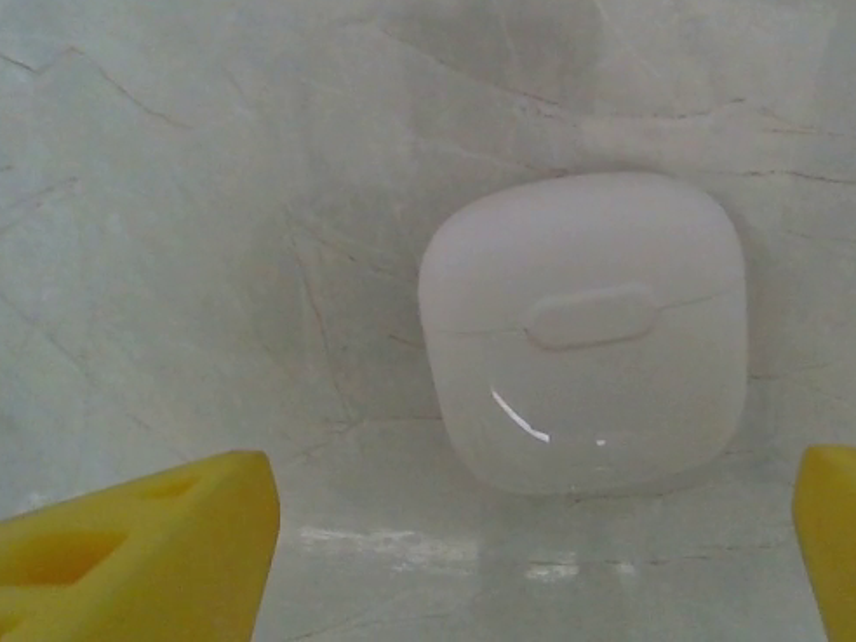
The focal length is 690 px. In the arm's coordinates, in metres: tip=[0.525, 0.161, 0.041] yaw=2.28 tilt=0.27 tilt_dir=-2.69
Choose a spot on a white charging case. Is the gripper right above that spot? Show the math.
White charging case: at (583, 298)
Where the gripper would land: (531, 468)
Gap right in the picture ≈ 0.007 m
Gap up in the picture ≈ 0.026 m
Picture right, in the arm's axes = (cos(yaw), sin(yaw)) = (cos(2.28), sin(2.28)) = (-0.651, 0.759)
Picture up, in the arm's axes = (-sin(yaw), cos(yaw)) = (-0.759, -0.651)
Move = gap right · picture right + gap up · picture up = 0.007 · (-0.651, 0.759) + 0.026 · (-0.759, -0.651) = (-0.024, -0.012) m
Goal = tip + move = (0.525, 0.161) + (-0.024, -0.012) = (0.501, 0.149) m
Length of the move = √((-0.024)² + (-0.012)²) = 0.027 m
Lined up (within 0.02 m)? 0.027 ≥ 0.02, so no
